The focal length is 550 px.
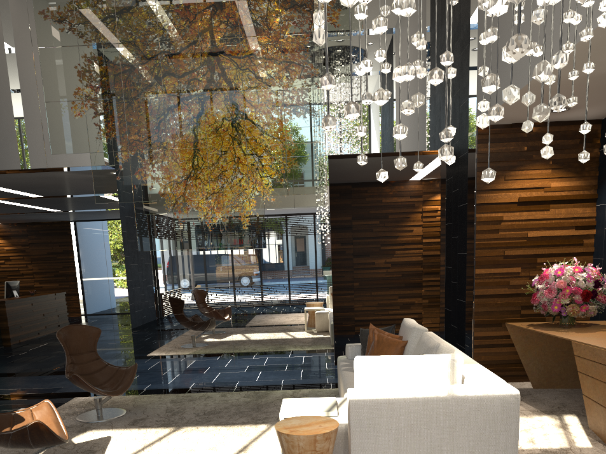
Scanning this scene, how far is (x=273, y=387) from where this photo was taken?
6.30m

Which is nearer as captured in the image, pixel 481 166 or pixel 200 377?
pixel 481 166

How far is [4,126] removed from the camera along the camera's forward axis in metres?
7.71

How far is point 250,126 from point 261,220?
4.40ft

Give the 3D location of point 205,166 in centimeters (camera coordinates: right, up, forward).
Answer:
(-113, 67, 668)

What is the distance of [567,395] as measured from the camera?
5.38 m

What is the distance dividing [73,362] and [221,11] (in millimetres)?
4124

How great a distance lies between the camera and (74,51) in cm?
678

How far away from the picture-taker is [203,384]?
6.59m

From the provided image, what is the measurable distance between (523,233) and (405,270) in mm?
4355

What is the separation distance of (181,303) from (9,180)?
130 inches

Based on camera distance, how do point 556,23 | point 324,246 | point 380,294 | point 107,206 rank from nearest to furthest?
point 556,23 < point 324,246 < point 380,294 < point 107,206

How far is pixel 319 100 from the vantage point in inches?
263

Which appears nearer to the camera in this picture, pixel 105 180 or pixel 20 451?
pixel 20 451

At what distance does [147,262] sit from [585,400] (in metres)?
5.59

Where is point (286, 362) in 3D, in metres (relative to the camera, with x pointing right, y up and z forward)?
(-0.23, -1.86, 7.46)

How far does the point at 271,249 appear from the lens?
7.54 metres

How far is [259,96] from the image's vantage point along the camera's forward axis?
264 inches

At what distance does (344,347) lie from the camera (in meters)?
8.96

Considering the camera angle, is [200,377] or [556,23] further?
[200,377]

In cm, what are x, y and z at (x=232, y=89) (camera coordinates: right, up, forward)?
(-79, 149, 671)

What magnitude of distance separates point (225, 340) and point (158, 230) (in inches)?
71.8

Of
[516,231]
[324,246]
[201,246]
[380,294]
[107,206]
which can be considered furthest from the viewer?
[107,206]
